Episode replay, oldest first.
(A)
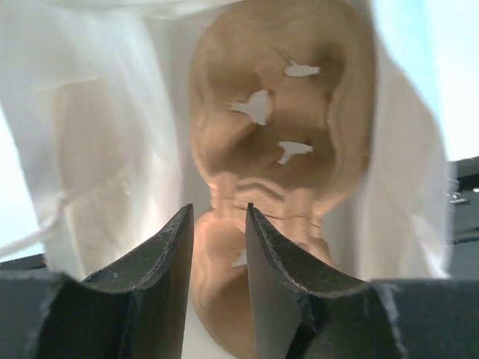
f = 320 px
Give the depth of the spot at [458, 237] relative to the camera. The camera is separated from the spot at [458, 237] by 35.9 centimeters.
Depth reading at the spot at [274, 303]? The distance from the camera to the spot at [274, 303] is 7.6 centimeters.
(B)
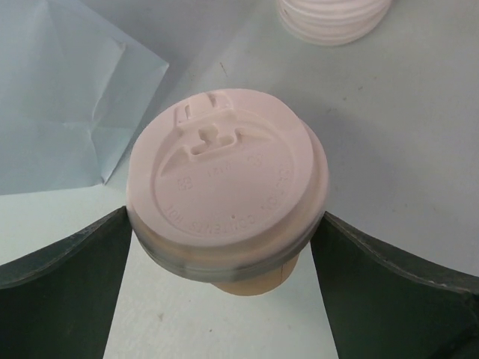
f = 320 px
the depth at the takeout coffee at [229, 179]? The depth of the takeout coffee at [229, 179] is 12.1 centimeters.
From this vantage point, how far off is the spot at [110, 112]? From where the picture was taken, the spot at [110, 112] is about 20.1 centimeters away.
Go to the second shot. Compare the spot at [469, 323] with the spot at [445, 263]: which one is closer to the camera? Between the spot at [469, 323] and the spot at [445, 263], the one closer to the camera is the spot at [469, 323].
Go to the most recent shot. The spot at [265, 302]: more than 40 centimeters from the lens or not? nope
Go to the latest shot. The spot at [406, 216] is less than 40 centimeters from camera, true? yep
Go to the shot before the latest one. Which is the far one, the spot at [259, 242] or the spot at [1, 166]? Of the spot at [259, 242] and the spot at [1, 166], the more distant from the viewpoint is the spot at [1, 166].
